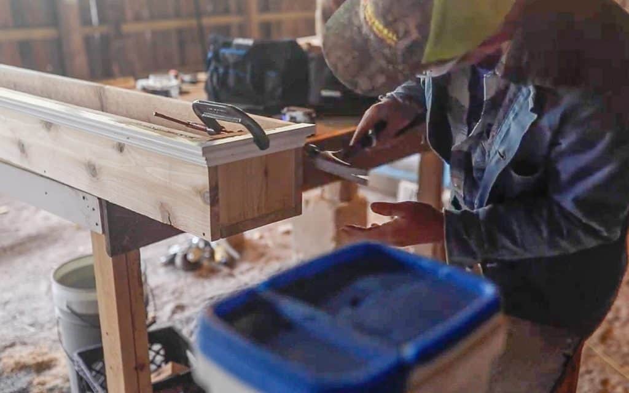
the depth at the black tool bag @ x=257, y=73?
343.1 centimetres
